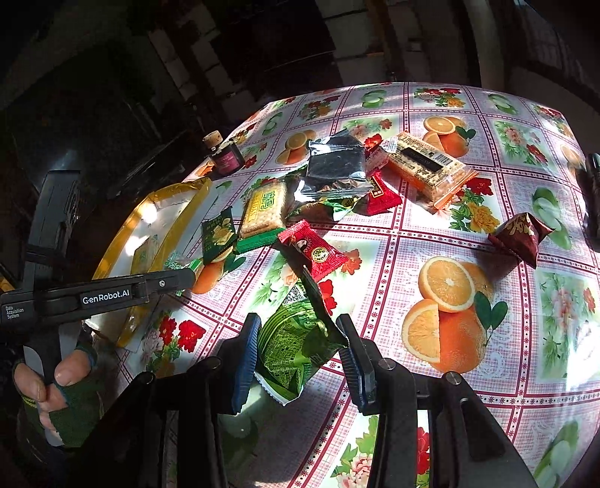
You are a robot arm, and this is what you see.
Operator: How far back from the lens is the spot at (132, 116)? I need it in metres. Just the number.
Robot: 2.19
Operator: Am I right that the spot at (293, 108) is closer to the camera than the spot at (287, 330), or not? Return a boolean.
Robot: false
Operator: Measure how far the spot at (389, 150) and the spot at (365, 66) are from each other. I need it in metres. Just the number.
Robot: 2.24
